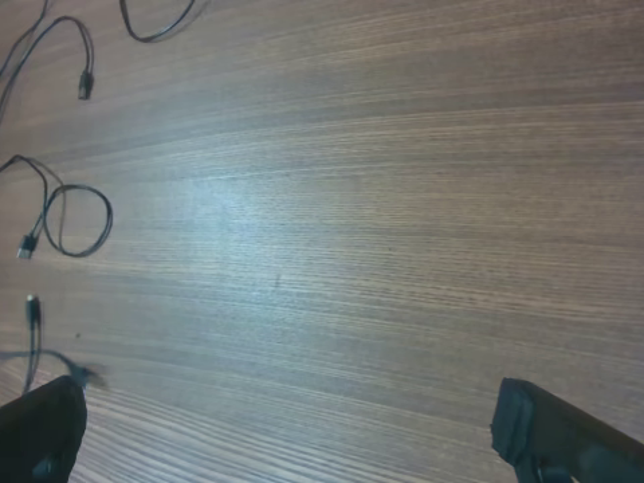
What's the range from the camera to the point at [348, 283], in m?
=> Around 0.361 m.
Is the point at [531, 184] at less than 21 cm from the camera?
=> Nope.
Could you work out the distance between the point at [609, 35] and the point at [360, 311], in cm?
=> Around 26.8 cm.
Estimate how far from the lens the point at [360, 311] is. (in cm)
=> Around 35.4 cm.
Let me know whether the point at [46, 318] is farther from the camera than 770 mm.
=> Nope.
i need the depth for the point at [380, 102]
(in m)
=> Around 0.372 m.
